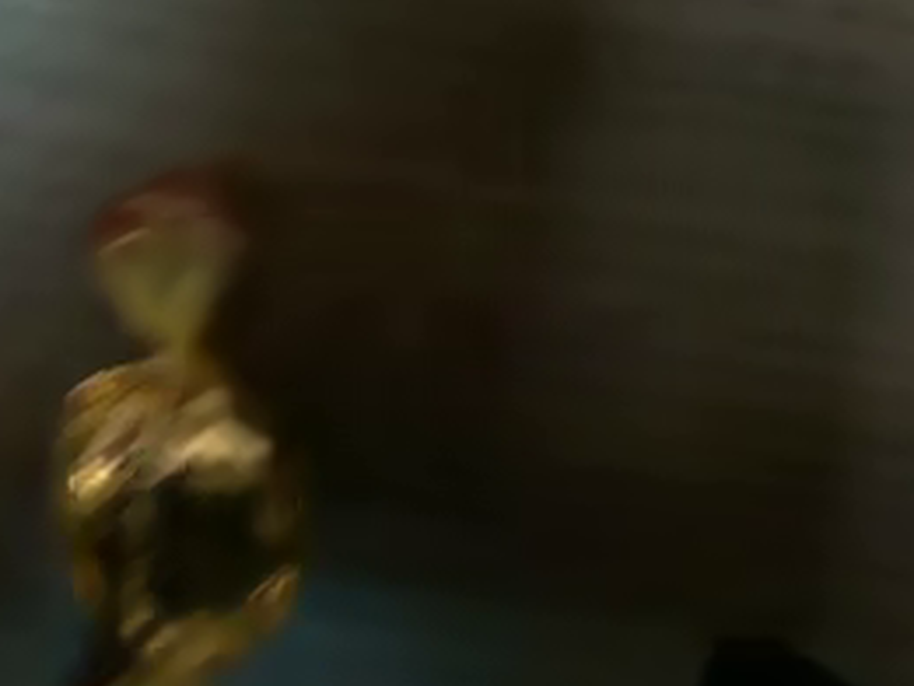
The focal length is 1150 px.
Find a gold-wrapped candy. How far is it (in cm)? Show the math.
Position in the image: (166, 519)
Edges: (53, 493), (301, 499)
Apparent span = √((301 - 53)² + (499 - 493)²) = 248 px
Actual span ≈ 2.1 cm
Distance from the camera = focal length · actual span / apparent span = 1150 · 2.1 / 248 = 9.7 cm
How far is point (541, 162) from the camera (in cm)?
9.8
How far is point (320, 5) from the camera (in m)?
0.097
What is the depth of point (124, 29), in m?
0.098
